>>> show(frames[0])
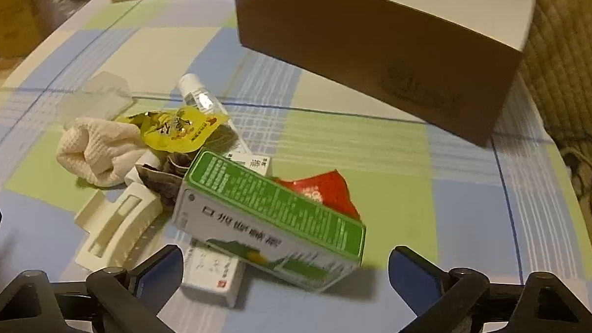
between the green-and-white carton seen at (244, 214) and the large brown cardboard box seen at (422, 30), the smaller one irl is the green-and-white carton.
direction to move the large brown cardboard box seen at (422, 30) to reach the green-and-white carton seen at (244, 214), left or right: left
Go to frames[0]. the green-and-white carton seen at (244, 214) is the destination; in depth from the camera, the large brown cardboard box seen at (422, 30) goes closer
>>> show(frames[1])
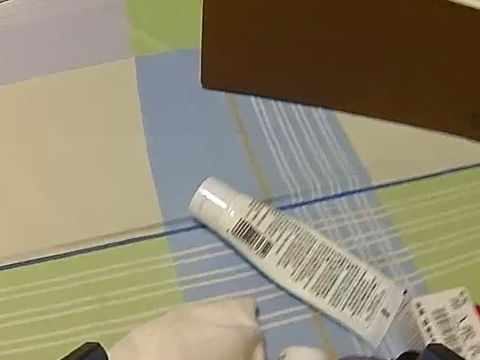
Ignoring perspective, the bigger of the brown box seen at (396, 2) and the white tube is the brown box.
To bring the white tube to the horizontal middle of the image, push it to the left.
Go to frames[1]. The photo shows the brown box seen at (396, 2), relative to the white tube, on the right.
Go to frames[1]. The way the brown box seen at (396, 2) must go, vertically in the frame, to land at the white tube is down.
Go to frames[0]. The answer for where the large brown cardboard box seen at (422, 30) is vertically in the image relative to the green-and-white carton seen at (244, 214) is up.
